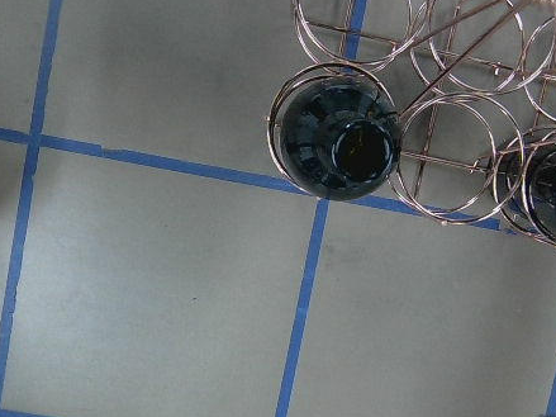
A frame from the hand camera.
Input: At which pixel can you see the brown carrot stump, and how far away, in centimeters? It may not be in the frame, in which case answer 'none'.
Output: none
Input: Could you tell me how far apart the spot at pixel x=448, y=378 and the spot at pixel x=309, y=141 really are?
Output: 29.3 centimeters
